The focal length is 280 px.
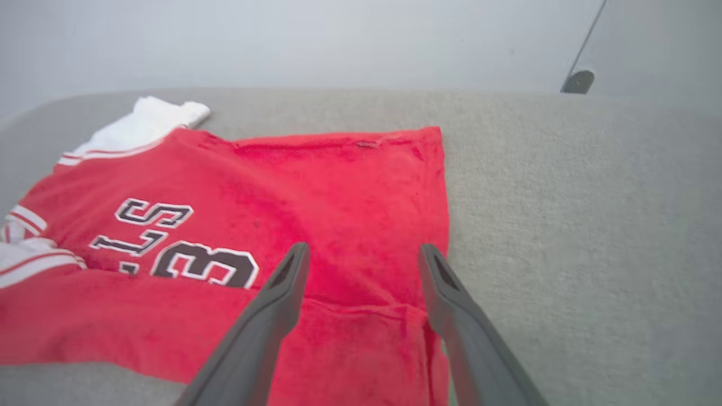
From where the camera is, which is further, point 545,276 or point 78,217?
point 78,217

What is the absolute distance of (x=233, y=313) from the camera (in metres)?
0.181

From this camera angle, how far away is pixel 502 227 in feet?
0.690

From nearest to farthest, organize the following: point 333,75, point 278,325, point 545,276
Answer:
1. point 278,325
2. point 545,276
3. point 333,75

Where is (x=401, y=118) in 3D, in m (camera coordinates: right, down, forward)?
(0.045, -0.090, 0.301)

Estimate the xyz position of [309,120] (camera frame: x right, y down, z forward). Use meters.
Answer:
(-0.056, -0.090, 0.312)

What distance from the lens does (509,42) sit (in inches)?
17.11

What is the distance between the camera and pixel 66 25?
547mm

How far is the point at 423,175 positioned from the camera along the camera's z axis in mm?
239

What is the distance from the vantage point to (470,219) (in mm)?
216

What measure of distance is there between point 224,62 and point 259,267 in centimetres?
52.6

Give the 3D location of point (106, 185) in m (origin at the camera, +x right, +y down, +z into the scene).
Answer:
(-0.259, -0.016, 0.278)

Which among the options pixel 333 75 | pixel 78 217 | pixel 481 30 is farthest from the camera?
pixel 333 75

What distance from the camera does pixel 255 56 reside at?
0.539 m

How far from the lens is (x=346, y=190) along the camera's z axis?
242mm

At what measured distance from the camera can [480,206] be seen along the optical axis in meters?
0.222

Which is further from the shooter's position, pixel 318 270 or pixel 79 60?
pixel 79 60

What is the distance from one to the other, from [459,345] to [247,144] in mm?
268

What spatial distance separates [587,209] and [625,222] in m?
0.027

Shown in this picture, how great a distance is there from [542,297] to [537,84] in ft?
1.471

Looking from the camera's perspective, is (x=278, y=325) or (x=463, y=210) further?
(x=463, y=210)

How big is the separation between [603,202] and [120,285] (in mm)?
373

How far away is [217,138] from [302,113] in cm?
9.6
